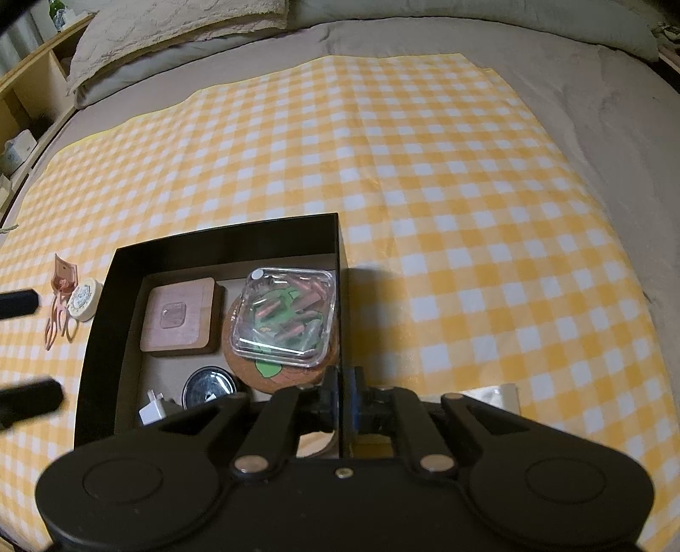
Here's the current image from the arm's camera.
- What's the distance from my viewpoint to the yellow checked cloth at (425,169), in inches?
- 12.2in
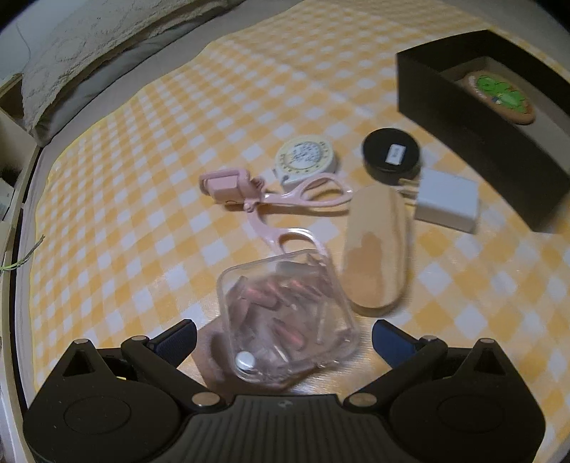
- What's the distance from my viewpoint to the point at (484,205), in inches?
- 6.5in
